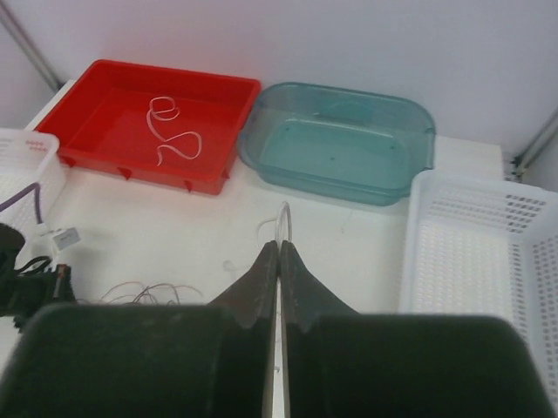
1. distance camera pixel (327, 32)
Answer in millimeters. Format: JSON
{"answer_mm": 645}
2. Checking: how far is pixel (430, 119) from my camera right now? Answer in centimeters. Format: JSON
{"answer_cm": 67.8}
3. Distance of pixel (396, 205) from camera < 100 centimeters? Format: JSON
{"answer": true}
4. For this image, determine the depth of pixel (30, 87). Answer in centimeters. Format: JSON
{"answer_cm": 90.0}
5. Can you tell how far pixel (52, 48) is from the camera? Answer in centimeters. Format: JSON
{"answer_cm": 86.5}
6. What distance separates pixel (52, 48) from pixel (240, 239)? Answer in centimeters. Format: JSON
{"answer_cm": 72.5}
